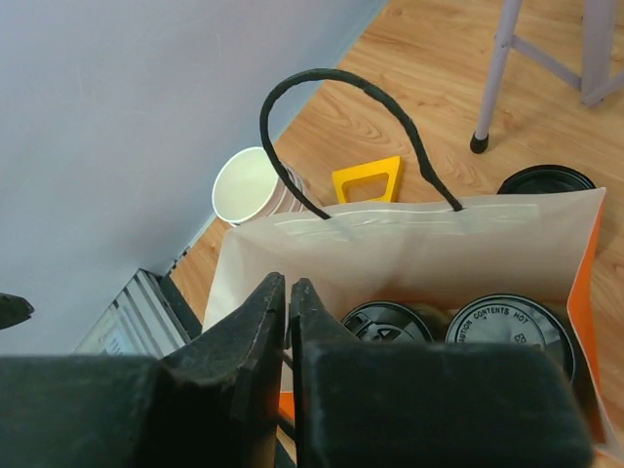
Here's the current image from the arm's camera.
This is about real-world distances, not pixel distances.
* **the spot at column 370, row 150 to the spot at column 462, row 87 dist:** 5.5 in
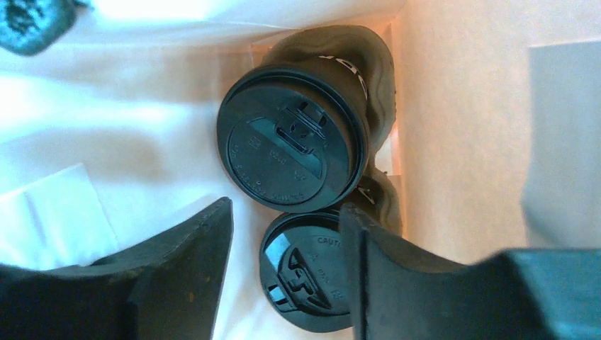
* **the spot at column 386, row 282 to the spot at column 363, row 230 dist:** 1.2 in
